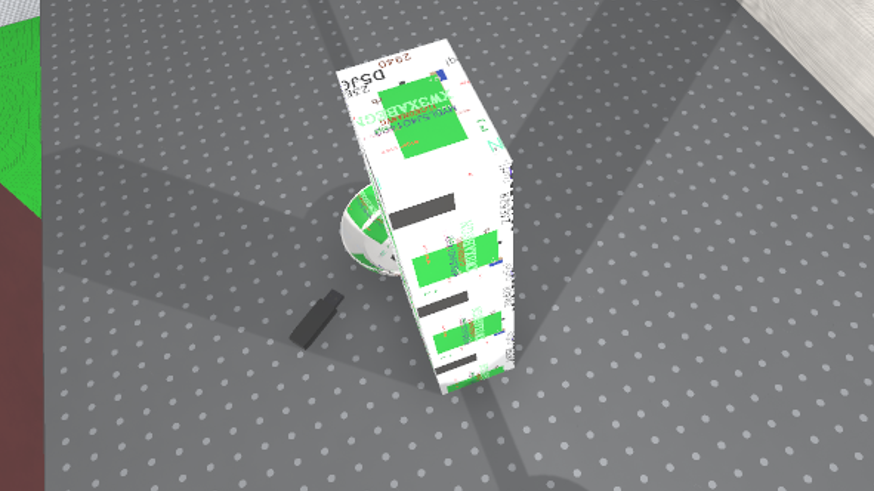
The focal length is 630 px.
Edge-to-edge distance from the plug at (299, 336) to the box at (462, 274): 5.2 cm
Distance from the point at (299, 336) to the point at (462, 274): 20.9 cm
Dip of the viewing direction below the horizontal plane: 57°
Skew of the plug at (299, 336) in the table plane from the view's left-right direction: 56°
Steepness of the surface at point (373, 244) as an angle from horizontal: 1°
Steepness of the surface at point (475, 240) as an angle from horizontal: 90°
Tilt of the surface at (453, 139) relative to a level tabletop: 0°
